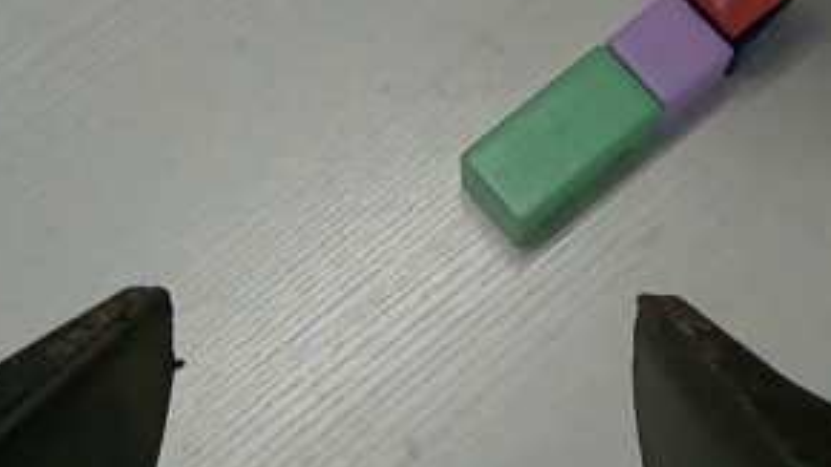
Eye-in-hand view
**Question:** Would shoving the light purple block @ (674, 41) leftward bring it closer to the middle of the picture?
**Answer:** yes

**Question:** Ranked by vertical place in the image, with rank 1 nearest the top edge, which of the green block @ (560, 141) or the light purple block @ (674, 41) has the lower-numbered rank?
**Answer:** the light purple block

